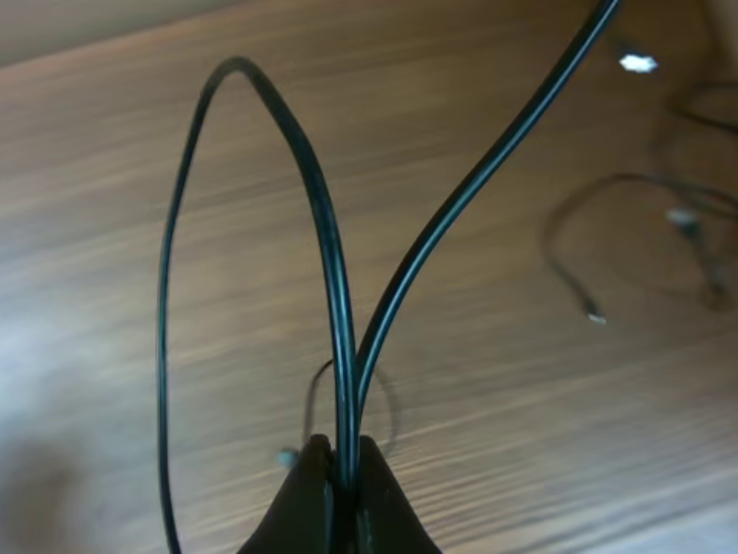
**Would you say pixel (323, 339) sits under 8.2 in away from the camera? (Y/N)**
N

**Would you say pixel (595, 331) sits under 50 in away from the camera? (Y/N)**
Y

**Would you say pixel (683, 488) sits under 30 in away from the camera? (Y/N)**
Y

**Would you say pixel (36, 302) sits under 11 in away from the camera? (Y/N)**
N

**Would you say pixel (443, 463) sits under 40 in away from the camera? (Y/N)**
Y

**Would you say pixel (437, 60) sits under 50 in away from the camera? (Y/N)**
Y

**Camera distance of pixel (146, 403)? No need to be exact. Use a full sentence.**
Along the camera's viewing axis, pixel (146, 403) is 19 in out.

